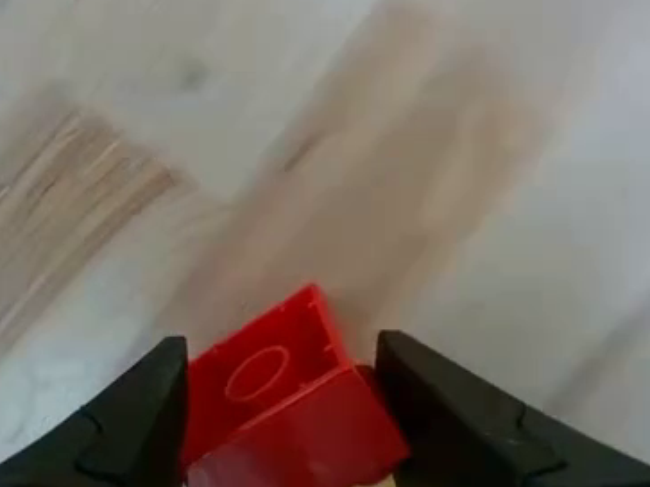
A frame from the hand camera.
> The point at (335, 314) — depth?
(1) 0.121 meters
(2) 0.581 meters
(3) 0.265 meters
(1) 0.121 meters
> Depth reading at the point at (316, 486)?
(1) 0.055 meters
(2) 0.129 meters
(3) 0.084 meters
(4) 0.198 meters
(3) 0.084 meters
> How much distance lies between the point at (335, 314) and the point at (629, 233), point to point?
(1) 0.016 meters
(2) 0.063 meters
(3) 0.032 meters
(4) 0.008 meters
(2) 0.063 meters
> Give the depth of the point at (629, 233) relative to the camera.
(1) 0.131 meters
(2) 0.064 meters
(1) 0.131 meters
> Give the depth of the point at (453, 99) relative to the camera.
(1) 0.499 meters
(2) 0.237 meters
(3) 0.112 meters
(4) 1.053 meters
(3) 0.112 meters
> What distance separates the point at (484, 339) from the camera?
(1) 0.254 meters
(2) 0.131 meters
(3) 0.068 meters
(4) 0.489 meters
(2) 0.131 meters
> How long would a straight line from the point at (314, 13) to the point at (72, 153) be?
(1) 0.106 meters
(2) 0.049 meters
(2) 0.049 meters
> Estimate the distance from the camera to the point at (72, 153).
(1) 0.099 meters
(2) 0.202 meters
(1) 0.099 meters
